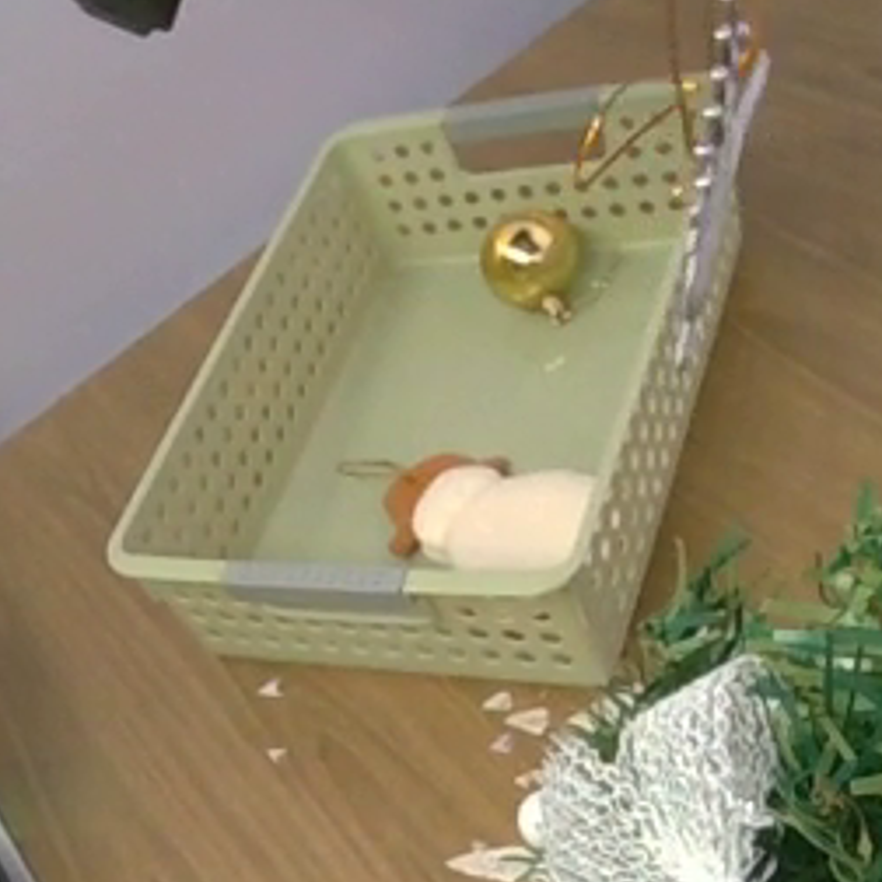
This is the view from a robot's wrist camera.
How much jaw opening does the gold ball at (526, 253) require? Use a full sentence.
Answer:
The gold ball at (526, 253) is approximately 0.047 metres in width.
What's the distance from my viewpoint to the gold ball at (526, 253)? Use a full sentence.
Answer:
Seen from the camera, the gold ball at (526, 253) lies at a depth of 0.659 metres.
